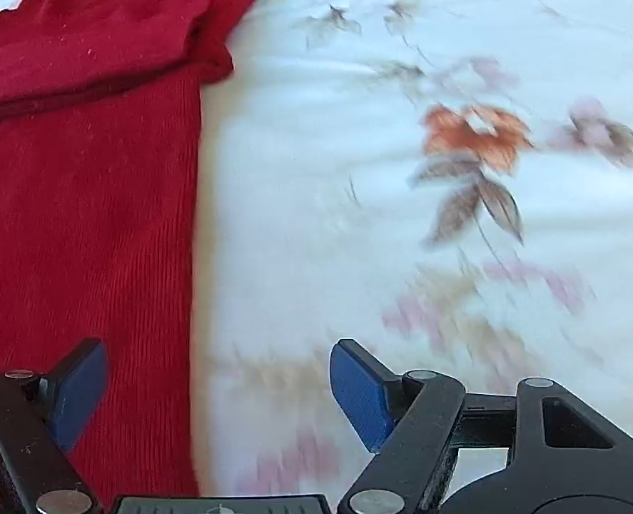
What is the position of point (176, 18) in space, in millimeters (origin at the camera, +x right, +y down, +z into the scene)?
(-89, -159, 320)

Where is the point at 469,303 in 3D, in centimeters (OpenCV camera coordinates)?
(5.6, 1.7, 18.7)

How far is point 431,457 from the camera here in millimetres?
72

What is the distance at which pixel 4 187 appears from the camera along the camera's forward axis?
0.829 ft

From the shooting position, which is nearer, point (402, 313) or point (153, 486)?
point (153, 486)

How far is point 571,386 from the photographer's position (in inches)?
6.35

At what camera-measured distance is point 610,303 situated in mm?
177

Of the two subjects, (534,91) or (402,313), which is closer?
(402,313)

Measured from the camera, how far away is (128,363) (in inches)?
7.03

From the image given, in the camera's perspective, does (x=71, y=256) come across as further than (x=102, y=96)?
No

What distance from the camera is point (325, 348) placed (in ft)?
0.602

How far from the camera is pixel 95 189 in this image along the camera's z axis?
0.788ft

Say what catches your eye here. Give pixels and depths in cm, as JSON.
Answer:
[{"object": "sweater", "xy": [21, 213], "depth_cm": 23.6}, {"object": "bed", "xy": [507, 49], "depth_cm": 28.5}]

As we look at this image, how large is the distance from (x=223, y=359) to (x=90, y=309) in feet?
0.190

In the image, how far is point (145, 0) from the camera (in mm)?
377

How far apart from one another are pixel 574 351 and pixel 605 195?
8.0cm

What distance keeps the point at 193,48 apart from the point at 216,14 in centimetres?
4.6

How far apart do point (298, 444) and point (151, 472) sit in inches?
1.88
